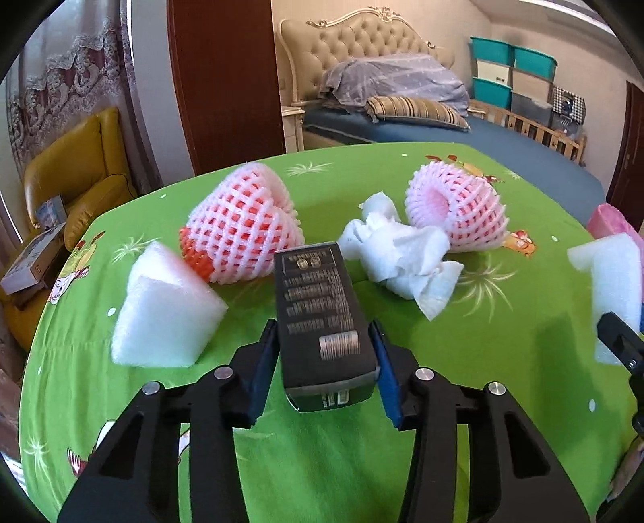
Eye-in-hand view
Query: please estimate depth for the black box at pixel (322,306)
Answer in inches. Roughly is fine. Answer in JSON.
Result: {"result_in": 5}
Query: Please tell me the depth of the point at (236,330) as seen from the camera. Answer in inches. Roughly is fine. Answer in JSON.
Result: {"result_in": 6}
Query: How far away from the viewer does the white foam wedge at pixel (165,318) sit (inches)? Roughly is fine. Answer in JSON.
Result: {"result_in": 4}
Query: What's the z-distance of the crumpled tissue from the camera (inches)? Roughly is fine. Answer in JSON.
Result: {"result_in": 5}
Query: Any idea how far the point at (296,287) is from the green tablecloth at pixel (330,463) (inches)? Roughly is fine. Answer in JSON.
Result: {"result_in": 4}
